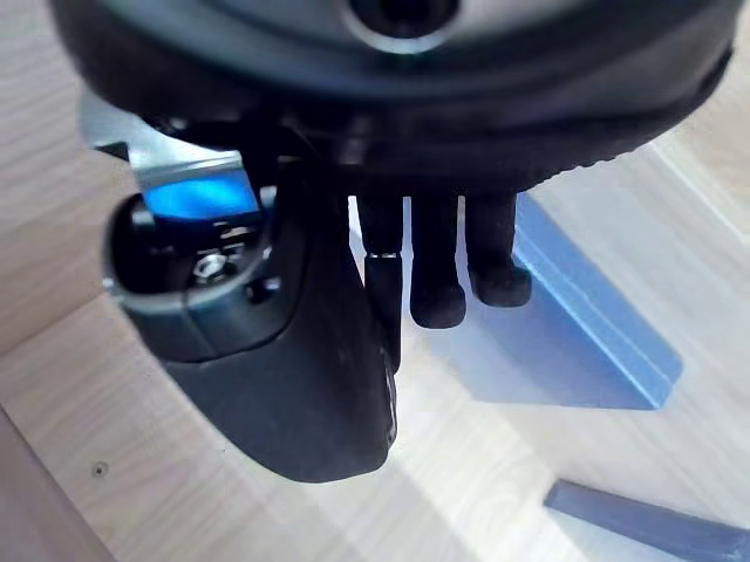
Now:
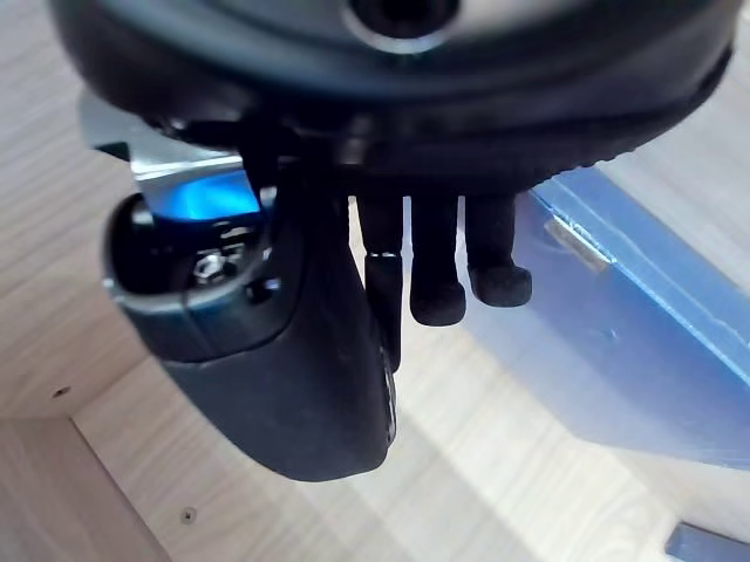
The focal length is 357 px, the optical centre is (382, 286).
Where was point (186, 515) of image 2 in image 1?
[98, 470]
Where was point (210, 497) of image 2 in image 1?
[124, 452]
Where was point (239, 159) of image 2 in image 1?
on the gripper
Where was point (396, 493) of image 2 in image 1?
hidden
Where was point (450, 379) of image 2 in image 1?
hidden
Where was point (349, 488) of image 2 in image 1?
hidden
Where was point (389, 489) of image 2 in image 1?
hidden
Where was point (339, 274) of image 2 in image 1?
on the gripper
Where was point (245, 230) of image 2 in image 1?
on the gripper
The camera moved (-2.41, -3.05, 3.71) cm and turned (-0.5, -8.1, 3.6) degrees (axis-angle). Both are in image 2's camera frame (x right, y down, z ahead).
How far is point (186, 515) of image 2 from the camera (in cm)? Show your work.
Same point in image 1: (98, 470)
Lens distortion: small
Without the rotation = (98, 470) rotated by (0.5, 8.1, -3.6) degrees = (184, 464)
Shift in y = 464 - 515 = -51 px
Pixels from centre = 464 - 286 = 178 px
Depth = (focal length * move down - pixels from centre * move ahead) / shift = (357 * (-3.05) - 178 * 3.71) / (-51) = (-1088.85 - 660.38) / (-51) = -1749.23 / (-51) = 34.3 cm
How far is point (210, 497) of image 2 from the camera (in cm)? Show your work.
Same point in image 1: (124, 452)
Lens distortion: small
Without the rotation = (124, 452) rotated by (0.5, 8.1, -3.6) degrees = (204, 448)
Shift in y = 448 - 497 = -49 px
Pixels from centre = 448 - 286 = 162 px
Depth = (focal length * move down - pixels from centre * move ahead) / shift = (357 * (-3.05) - 162 * 3.71) / (-49) = (-1088.85 - 601.02) / (-49) = -1689.87 / (-49) = 34.5 cm
